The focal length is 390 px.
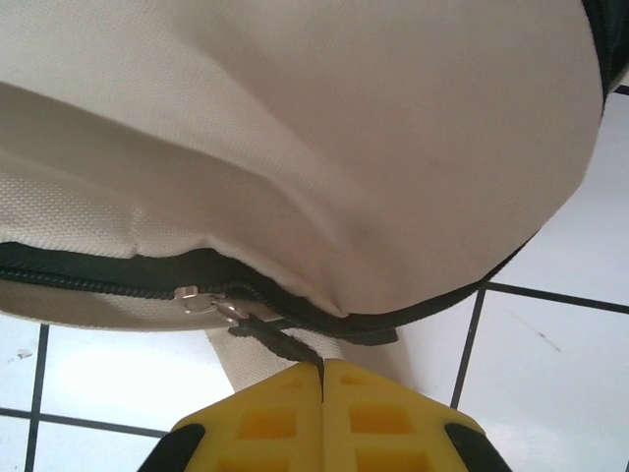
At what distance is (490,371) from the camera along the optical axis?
0.190m

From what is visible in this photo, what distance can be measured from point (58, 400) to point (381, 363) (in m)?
0.155

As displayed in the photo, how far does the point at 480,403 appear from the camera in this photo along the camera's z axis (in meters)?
0.192

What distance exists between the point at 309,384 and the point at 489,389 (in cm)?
15.1

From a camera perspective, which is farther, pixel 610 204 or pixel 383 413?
pixel 610 204

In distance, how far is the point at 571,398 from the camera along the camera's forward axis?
0.636 feet

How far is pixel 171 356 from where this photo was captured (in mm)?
182

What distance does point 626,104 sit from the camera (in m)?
0.177

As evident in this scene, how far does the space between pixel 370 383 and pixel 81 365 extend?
16.2cm

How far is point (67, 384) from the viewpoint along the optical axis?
0.182 metres

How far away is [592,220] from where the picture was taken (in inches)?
7.20

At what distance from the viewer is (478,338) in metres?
0.188

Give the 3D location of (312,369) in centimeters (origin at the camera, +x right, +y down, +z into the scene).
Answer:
(0.0, 2.8, 8.5)

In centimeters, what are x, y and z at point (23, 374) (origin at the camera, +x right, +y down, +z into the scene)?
(-13.7, 6.3, 18.0)

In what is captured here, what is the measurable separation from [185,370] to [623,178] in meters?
0.226

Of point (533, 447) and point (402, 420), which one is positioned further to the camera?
point (533, 447)
